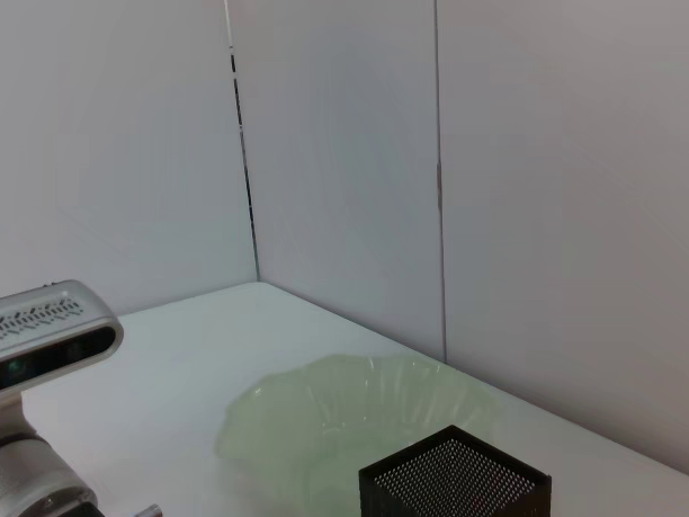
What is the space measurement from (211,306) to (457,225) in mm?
417

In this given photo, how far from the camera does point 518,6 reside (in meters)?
0.572

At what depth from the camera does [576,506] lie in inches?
19.55

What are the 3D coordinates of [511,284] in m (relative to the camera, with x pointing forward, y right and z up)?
(0.651, 0.160, -0.025)

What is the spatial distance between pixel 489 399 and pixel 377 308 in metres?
0.304

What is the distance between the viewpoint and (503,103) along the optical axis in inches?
23.93

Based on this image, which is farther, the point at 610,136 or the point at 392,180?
the point at 392,180

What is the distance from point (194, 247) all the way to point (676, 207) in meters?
0.683

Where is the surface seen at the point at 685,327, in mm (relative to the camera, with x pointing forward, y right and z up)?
(517, 257, -52)

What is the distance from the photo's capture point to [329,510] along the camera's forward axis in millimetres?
473

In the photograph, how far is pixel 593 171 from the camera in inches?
21.66

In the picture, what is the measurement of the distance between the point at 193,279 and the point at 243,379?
316 millimetres

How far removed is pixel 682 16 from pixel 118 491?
0.548 m

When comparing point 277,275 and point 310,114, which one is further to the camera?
point 277,275

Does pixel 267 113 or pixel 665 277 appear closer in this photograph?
pixel 665 277

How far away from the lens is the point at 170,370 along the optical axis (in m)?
0.769

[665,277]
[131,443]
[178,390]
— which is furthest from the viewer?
[178,390]

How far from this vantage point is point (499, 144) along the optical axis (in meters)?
0.623

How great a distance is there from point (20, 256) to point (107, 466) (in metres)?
0.396

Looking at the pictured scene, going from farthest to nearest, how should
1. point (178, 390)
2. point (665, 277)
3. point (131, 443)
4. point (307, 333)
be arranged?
point (307, 333)
point (178, 390)
point (131, 443)
point (665, 277)

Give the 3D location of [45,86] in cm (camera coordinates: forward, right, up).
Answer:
(84.9, -36.6, 21.1)

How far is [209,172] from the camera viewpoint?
0.991 metres

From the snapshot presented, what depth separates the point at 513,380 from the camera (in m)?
0.677
